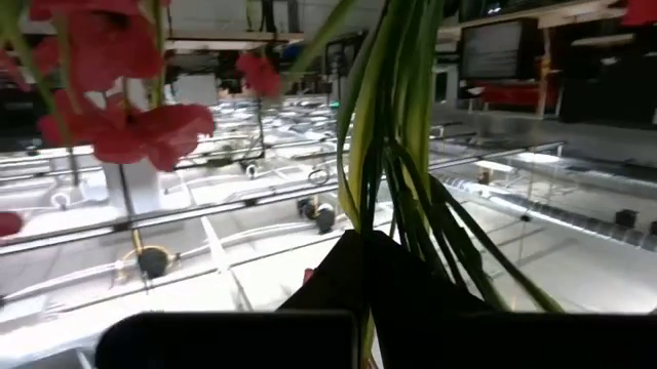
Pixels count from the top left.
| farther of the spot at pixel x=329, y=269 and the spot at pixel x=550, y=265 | The spot at pixel x=550, y=265 |
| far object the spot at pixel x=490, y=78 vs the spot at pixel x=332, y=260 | The spot at pixel x=490, y=78 |
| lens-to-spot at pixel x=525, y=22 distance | 2.1m |
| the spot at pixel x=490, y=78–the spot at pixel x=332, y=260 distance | 2.7m |
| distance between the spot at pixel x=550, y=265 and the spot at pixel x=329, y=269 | 4.2m |
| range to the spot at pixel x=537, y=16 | 2.1m |
